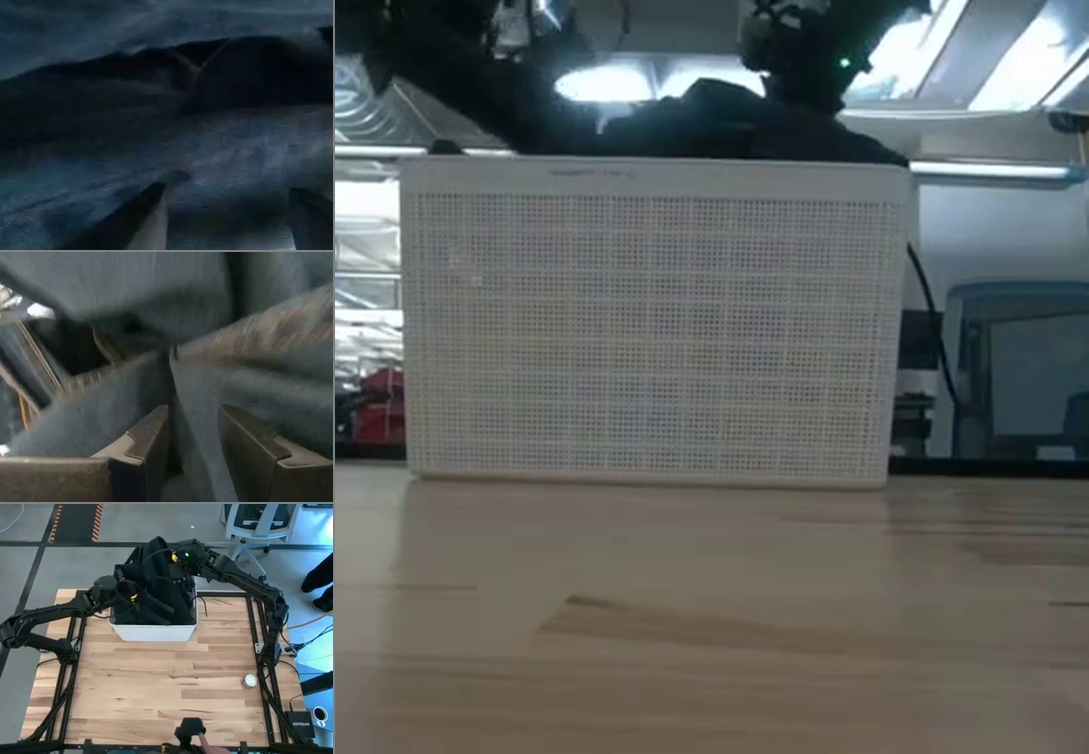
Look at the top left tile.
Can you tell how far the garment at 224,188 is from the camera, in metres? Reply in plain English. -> The estimated depth of the garment at 224,188 from the camera is 0.119 metres.
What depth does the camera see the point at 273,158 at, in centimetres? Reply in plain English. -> The camera sees the point at 273,158 at a depth of 11.7 centimetres.
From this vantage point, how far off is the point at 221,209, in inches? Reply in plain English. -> Relative to the camera, the point at 221,209 sits at a depth of 4.7 inches.
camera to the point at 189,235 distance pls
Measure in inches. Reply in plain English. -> The camera sees the point at 189,235 at a depth of 4.6 inches.
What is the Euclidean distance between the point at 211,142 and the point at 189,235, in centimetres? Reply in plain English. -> The real-world distance between the point at 211,142 and the point at 189,235 is approximately 3.2 centimetres.
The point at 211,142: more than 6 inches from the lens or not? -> no
